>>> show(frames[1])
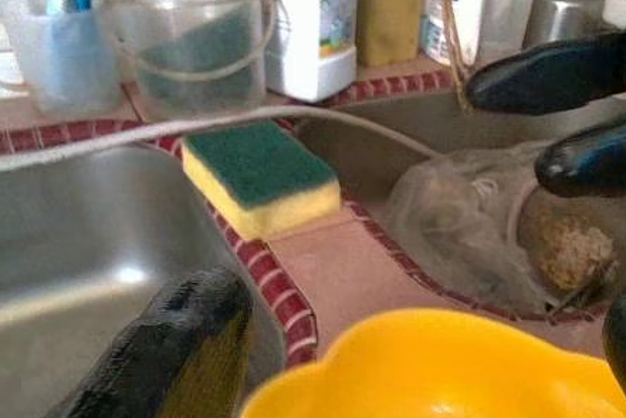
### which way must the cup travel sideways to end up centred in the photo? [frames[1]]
right

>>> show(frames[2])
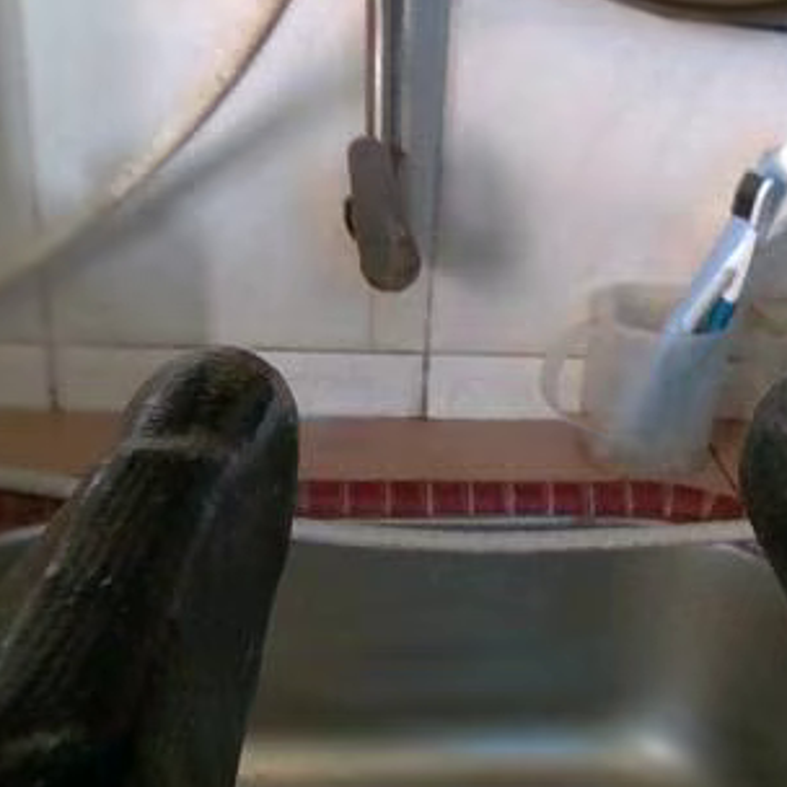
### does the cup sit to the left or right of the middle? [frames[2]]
right

